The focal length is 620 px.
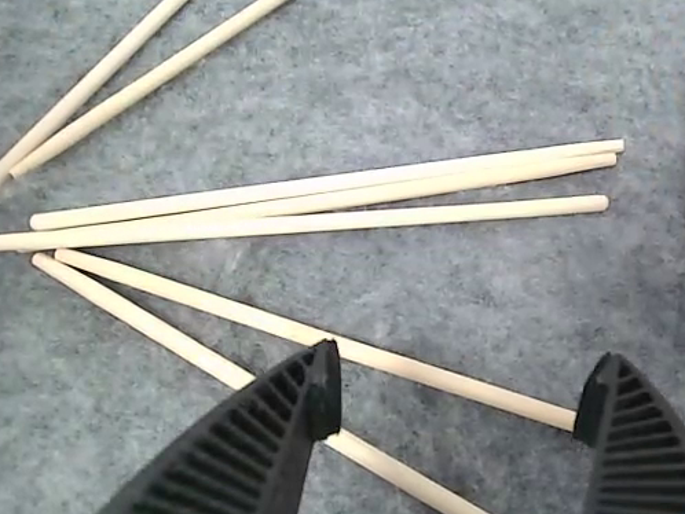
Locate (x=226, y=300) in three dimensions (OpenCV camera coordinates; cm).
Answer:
(-3.4, 1.3, 18.3)

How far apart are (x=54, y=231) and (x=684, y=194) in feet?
0.653

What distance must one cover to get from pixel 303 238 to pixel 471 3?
0.384 feet

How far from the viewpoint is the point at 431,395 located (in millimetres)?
172

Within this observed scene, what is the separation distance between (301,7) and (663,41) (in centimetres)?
13.5

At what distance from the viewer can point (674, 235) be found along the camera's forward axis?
193mm

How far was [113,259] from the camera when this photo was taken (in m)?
0.195

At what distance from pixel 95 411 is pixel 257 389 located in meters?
0.084

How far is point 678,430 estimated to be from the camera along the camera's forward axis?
0.097m

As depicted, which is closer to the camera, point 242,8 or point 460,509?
point 460,509

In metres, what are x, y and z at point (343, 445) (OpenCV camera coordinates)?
(0.000, 0.050, 0.165)

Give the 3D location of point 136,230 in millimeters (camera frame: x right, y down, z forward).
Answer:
(-62, -8, 193)

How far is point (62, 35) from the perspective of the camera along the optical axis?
232 millimetres

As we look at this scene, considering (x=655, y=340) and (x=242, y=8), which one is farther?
(x=242, y=8)

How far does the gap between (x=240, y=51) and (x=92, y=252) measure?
0.089 meters

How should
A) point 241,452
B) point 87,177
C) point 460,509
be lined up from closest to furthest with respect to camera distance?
point 241,452, point 460,509, point 87,177

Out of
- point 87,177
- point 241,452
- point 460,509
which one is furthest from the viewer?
point 87,177

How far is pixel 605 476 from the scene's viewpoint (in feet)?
0.299

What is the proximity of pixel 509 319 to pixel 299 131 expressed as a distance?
0.094m

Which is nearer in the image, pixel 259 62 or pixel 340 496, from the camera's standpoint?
pixel 340 496

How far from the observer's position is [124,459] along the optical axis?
0.558 feet

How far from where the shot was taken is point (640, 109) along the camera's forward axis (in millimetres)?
214

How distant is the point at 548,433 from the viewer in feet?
0.548
